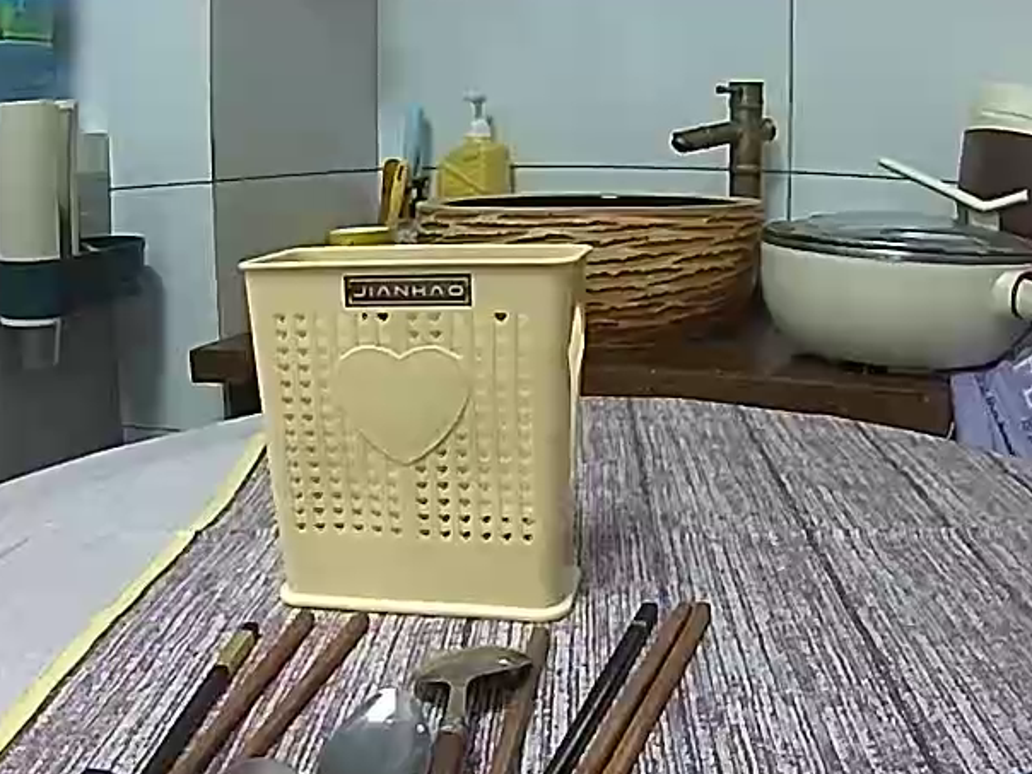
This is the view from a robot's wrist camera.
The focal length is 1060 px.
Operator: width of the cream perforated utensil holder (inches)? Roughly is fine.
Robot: 5
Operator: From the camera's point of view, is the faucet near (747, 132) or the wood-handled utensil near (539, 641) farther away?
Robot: faucet
